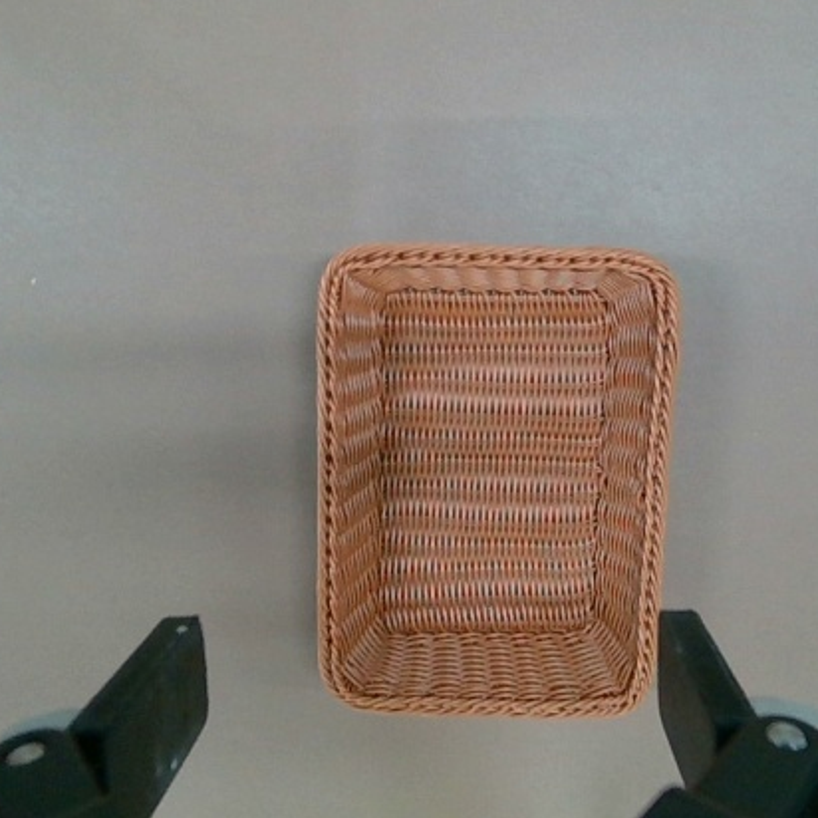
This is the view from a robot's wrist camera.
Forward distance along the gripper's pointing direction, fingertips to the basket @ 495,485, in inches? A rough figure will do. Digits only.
17
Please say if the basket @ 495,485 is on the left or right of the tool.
right
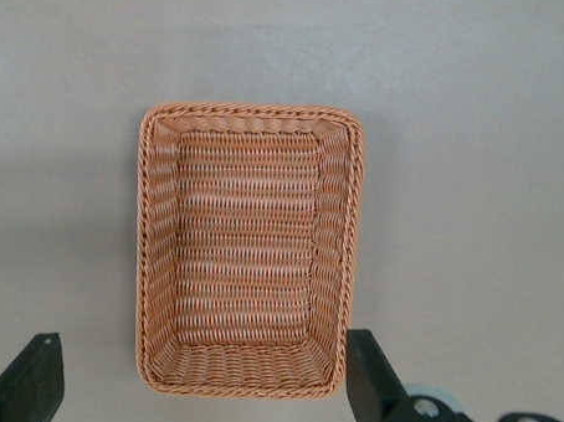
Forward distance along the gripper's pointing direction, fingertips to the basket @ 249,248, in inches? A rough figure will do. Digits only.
17
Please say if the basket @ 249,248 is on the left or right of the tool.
right
